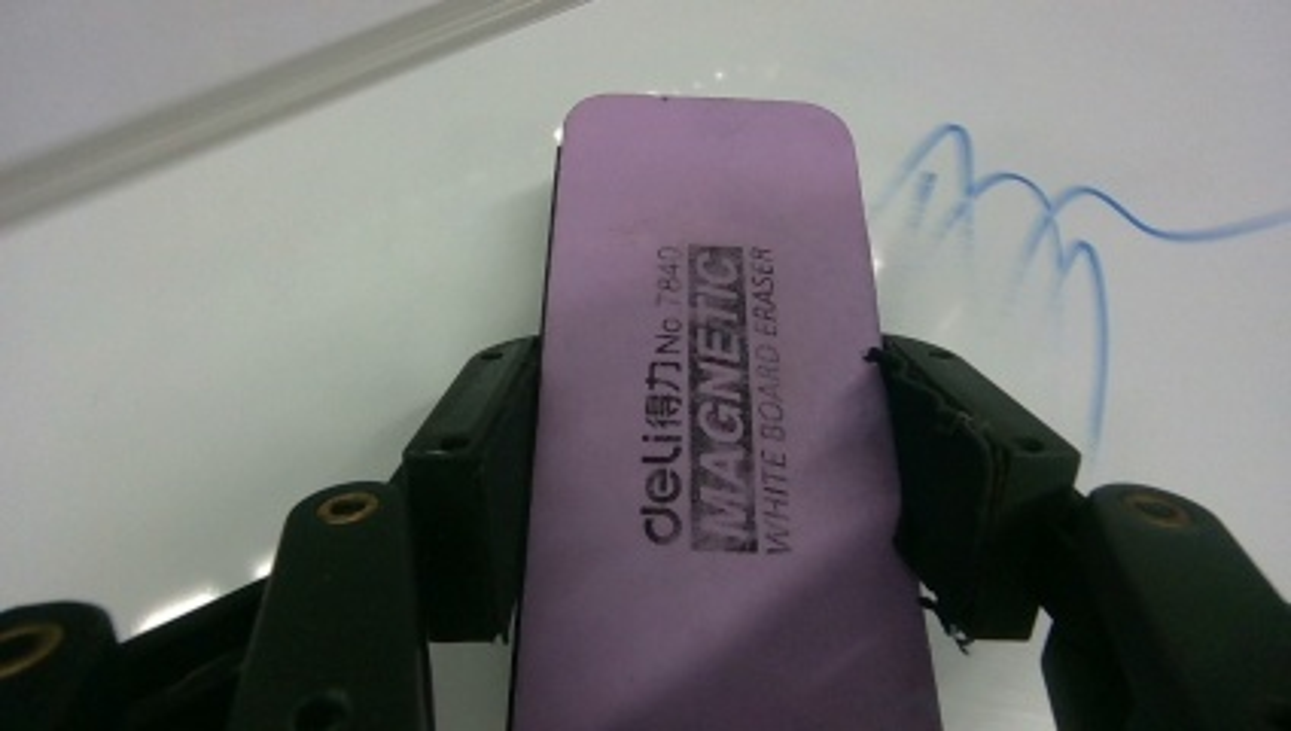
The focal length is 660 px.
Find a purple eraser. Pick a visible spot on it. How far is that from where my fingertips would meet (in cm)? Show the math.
Where the fingertips would meet: pixel (702, 409), depth ≈ 11.4 cm
Purple eraser: pixel (720, 610), depth ≈ 7.6 cm
Ahead = object depth - fingertip depth = 7.6 - 11.4 = -3.8 cm
Right of the fingertips ≈ -0.1 cm
Down from the fingertips ≈ 2.1 cm
Total distance = √(ahead² + right² + down²) = √((-3.8)² + (-0.1)² + 2.1²) = 4.3 cm
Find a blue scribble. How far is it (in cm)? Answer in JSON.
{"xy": [1073, 251], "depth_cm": 13.8}
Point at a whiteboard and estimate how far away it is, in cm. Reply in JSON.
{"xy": [254, 300], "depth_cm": 13.3}
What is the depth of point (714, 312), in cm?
9.0
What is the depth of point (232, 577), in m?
0.111
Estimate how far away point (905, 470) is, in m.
0.081
